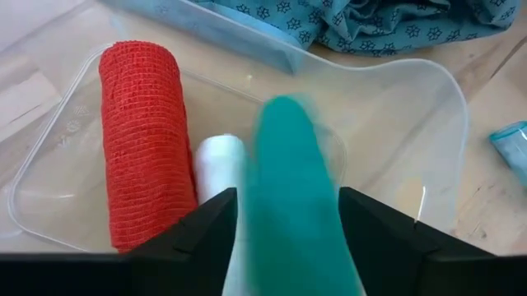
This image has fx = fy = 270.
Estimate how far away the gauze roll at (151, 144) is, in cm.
11.8
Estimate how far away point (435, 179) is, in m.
0.184
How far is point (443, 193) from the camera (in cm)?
18.3
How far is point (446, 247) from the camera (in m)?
0.060
